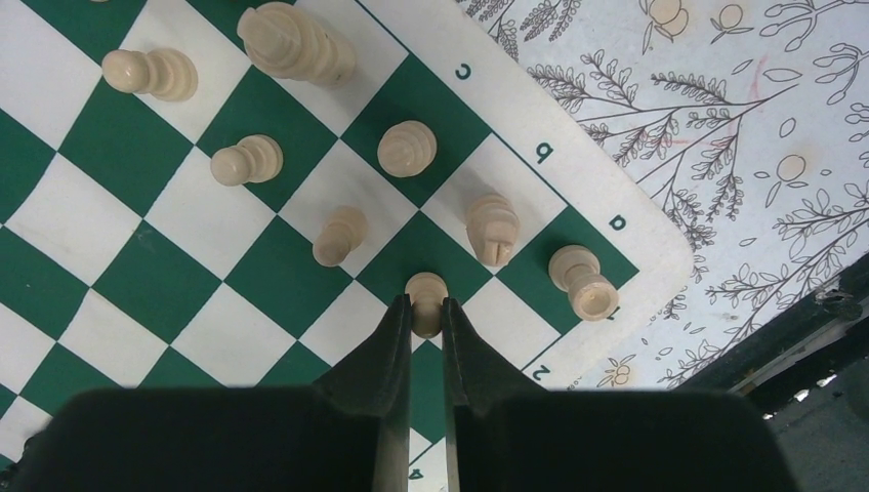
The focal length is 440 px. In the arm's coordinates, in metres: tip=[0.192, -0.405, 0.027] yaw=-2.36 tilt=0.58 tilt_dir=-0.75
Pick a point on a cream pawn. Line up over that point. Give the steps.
Cream pawn: at (424, 287)
Where the gripper would land: (431, 294)
Error right in the image: about -0.003 m
Error up in the image: about 0.003 m
Image right, in the arm's axes = (cos(yaw), sin(yaw)) = (cos(-2.36), sin(-2.36)) = (-0.710, -0.704)
Image up, in the arm's axes = (-sin(yaw), cos(yaw)) = (0.704, -0.710)
Move = error right * image right + error up * image up = -0.003 * (-0.710, -0.704) + 0.003 * (0.704, -0.710) = (0.004, 0.000) m
Target = tip + move = (0.192, -0.405) + (0.004, 0.000) = (0.196, -0.405) m
Length of the move = sqrt(0.004^2 + 0.000^2) = 0.004 m
Already lined up (within 0.02 m)? 0.004 < 0.02, so yes
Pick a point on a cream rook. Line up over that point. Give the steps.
Cream rook: at (582, 282)
Where the gripper would land: (431, 294)
Error right in the image: about 0.047 m
Error up in the image: about 0.013 m
Image right, in the arm's axes = (cos(yaw), sin(yaw)) = (cos(-2.36), sin(-2.36)) = (-0.710, -0.704)
Image up, in the arm's axes = (-sin(yaw), cos(yaw)) = (0.704, -0.710)
Move = error right * image right + error up * image up = 0.047 * (-0.710, -0.704) + 0.013 * (0.704, -0.710) = (-0.024, -0.042) m
Target = tip + move = (0.192, -0.405) + (-0.024, -0.042) = (0.168, -0.447) m
Length of the move = sqrt((-0.024)^2 + (-0.042)^2) = 0.048 m
Already lined up (within 0.02 m)? 0.048 >= 0.02, so no
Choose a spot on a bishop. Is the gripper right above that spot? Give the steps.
Bishop: at (408, 150)
Where the gripper would land: (431, 294)
Error right in the image: about -0.005 m
Error up in the image: about 0.053 m
Image right, in the arm's axes = (cos(yaw), sin(yaw)) = (cos(-2.36), sin(-2.36)) = (-0.710, -0.704)
Image up, in the arm's axes = (-sin(yaw), cos(yaw)) = (0.704, -0.710)
Move = error right * image right + error up * image up = -0.005 * (-0.710, -0.704) + 0.053 * (0.704, -0.710) = (0.041, -0.034) m
Target = tip + move = (0.192, -0.405) + (0.041, -0.034) = (0.233, -0.439) m
Length of the move = sqrt(0.041^2 + (-0.034)^2) = 0.053 m
Lined up (within 0.02 m)? 0.053 >= 0.02, so no
